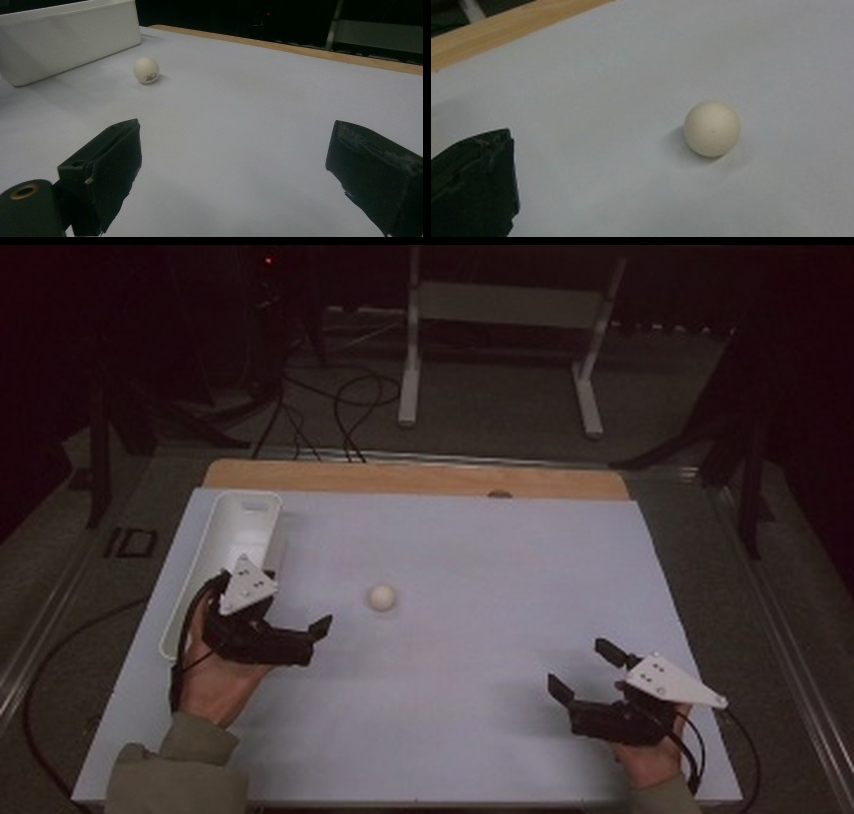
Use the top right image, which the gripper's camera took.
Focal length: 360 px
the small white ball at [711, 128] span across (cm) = 3.9
